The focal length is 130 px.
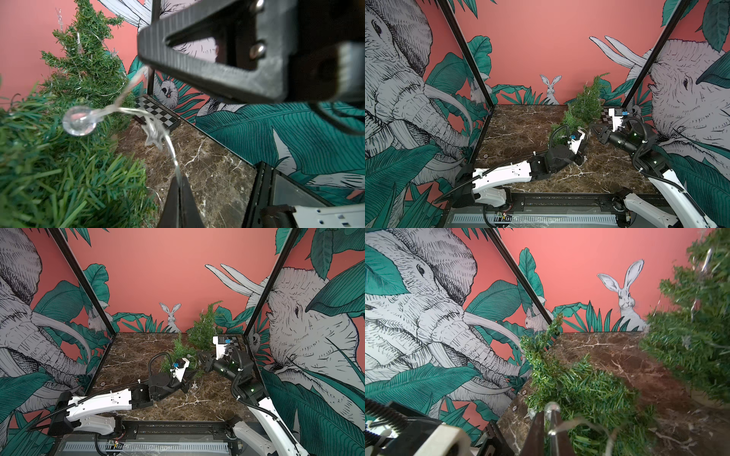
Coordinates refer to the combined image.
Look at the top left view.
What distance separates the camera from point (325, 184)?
0.46m

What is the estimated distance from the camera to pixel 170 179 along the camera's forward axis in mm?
425

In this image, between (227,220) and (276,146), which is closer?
(227,220)

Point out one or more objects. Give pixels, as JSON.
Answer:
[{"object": "star", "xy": [156, 136]}, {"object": "clear bulb", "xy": [79, 123]}]

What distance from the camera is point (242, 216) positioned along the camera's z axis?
38.1 centimetres

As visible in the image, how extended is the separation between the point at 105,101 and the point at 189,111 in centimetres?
47.5

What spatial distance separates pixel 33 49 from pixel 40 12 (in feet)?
0.35

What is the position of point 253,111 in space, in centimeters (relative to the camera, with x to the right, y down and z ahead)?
(30.1, 0.2, 52.2)

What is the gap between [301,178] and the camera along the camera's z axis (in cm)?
49.8

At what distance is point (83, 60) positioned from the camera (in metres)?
0.29

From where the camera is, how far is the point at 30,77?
0.43m

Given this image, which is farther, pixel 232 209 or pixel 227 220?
pixel 232 209

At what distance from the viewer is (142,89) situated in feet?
2.78

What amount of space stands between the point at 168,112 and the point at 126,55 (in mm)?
353

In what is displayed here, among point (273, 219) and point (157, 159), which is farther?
point (157, 159)

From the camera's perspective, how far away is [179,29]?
67 millimetres

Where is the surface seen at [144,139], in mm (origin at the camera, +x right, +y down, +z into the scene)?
(-148, 113, 537)

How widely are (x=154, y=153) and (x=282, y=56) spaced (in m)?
0.49
